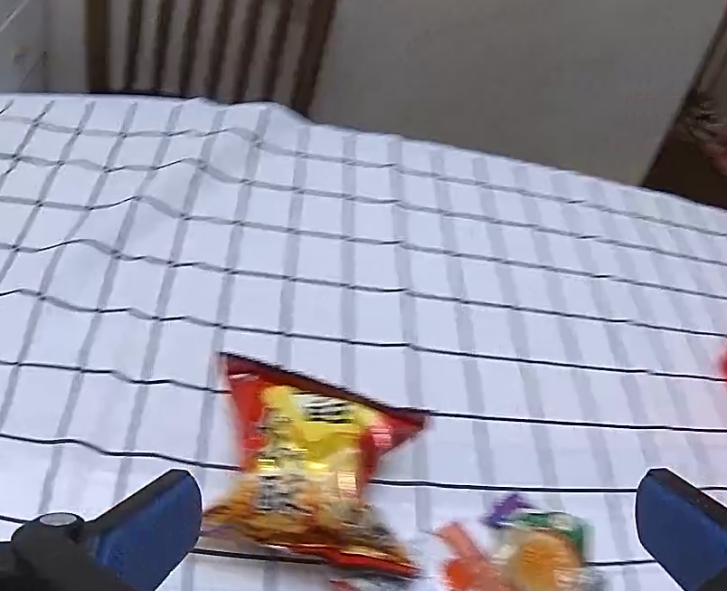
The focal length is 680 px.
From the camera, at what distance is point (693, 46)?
120.8 cm

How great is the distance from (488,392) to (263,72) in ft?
2.872

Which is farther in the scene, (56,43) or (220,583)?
(56,43)

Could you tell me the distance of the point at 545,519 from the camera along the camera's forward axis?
312 mm

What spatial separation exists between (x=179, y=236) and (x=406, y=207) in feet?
0.569

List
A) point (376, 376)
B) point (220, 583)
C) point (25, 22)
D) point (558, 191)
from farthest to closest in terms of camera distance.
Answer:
point (25, 22), point (558, 191), point (376, 376), point (220, 583)

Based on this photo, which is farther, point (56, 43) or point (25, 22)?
point (56, 43)

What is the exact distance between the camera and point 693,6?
1144mm

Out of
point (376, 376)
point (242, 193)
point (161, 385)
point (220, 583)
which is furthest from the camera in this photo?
point (242, 193)

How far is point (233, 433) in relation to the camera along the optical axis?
1.134 ft

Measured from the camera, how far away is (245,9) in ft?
3.497

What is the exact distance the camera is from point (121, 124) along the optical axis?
514mm

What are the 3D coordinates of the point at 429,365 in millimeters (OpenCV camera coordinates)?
(40, 42, 406)

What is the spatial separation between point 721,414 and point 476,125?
0.995 m

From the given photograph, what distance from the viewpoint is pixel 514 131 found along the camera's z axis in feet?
4.396

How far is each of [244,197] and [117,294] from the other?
0.421 ft

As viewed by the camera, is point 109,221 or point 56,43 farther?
point 56,43

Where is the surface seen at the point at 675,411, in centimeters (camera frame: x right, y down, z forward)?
(21.0, 7.8, 41.9)

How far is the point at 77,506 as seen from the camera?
0.294 metres

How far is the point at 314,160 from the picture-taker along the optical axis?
530 mm

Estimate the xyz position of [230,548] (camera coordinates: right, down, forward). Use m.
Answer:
(-0.064, 0.118, 0.299)

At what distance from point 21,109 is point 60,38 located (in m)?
0.727

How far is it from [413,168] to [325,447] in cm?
32.6
